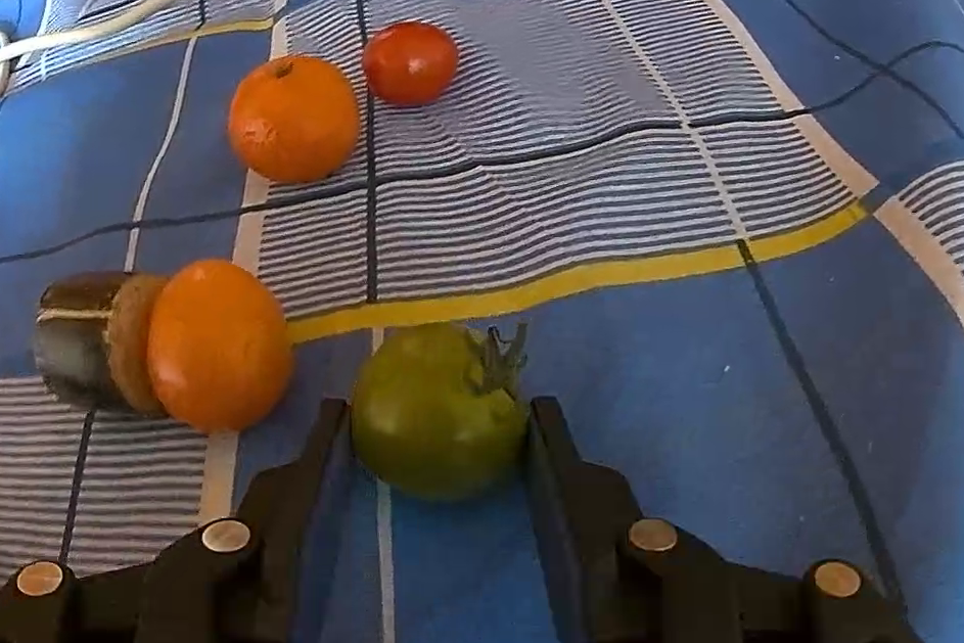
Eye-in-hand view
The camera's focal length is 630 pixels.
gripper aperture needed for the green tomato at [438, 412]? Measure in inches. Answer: 1.2 inches
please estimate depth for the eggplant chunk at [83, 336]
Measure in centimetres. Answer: 12.1 centimetres
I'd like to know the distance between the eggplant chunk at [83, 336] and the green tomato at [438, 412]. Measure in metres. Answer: 0.079 metres
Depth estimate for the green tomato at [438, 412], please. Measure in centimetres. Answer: 10.3 centimetres
